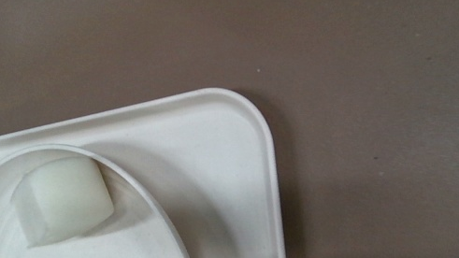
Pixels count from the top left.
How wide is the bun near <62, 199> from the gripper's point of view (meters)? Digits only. 0.049
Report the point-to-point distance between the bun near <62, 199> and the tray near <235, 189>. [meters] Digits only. 0.092
